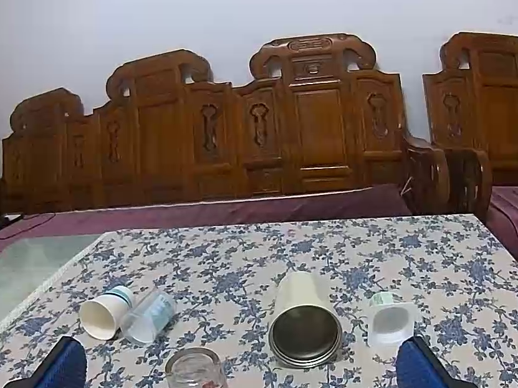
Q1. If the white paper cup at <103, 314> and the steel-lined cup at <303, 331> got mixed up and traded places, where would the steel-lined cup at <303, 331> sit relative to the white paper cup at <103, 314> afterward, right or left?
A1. left

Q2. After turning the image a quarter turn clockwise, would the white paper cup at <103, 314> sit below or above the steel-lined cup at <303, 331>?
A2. above

